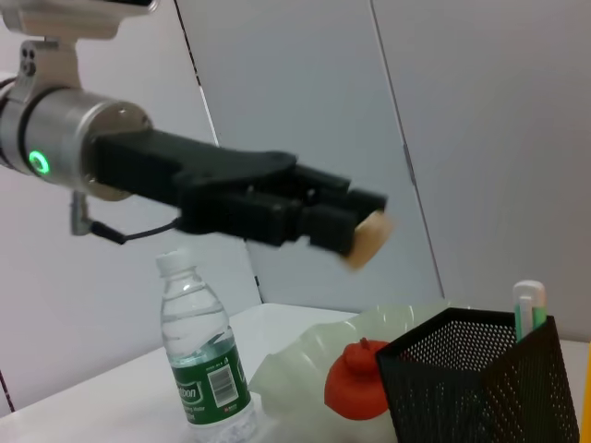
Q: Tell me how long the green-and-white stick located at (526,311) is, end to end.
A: Based on the photo, the length of the green-and-white stick located at (526,311) is estimated at 27 mm.
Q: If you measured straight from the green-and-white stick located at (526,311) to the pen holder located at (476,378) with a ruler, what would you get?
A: The Euclidean distance from the green-and-white stick located at (526,311) to the pen holder located at (476,378) measures 58 mm.
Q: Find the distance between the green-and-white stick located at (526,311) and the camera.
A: Relative to the camera, the green-and-white stick located at (526,311) sits at a depth of 302 mm.
